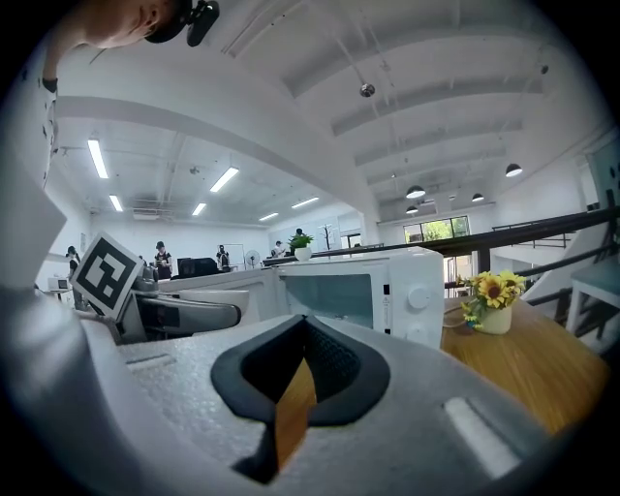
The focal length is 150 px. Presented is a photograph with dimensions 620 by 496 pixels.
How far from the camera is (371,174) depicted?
423.6 centimetres

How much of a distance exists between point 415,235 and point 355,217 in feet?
8.182

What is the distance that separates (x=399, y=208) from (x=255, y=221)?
577.9 cm

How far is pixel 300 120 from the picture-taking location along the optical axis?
1.930m

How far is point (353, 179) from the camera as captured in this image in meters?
3.516

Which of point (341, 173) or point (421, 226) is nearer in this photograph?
point (341, 173)

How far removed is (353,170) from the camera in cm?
360.6

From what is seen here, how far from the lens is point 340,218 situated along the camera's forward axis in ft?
16.631

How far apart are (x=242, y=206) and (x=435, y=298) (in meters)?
5.954

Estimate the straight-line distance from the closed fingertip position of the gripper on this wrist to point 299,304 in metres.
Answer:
0.485

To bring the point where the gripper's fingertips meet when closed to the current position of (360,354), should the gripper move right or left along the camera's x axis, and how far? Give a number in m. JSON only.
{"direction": "right", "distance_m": 0.031}

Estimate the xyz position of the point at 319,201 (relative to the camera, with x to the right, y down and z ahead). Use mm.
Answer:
(385, -1625, 5097)

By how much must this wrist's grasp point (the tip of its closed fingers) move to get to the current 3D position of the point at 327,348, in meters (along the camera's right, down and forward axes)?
(0.019, 0.007, -0.030)

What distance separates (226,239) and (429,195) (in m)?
8.145

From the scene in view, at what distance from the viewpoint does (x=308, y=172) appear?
6.465 ft

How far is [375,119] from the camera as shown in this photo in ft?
7.533

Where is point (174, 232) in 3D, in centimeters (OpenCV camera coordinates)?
(-475.0, -51.0, 412.8)

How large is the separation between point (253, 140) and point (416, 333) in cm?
175.3

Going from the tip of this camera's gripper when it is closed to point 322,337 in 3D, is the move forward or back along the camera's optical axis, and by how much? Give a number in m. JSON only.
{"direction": "back", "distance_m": 0.024}

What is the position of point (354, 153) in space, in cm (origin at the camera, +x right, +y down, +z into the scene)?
(125.5, -255.4, 353.7)

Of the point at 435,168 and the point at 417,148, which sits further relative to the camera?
the point at 435,168

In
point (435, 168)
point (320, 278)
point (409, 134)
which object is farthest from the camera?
point (435, 168)

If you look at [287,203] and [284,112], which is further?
[287,203]

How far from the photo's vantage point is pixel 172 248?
4.020 m

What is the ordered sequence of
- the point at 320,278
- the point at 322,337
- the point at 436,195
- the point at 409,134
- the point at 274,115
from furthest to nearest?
the point at 436,195
the point at 409,134
the point at 274,115
the point at 320,278
the point at 322,337

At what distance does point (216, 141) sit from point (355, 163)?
3.815 metres

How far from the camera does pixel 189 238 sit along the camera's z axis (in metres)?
4.482
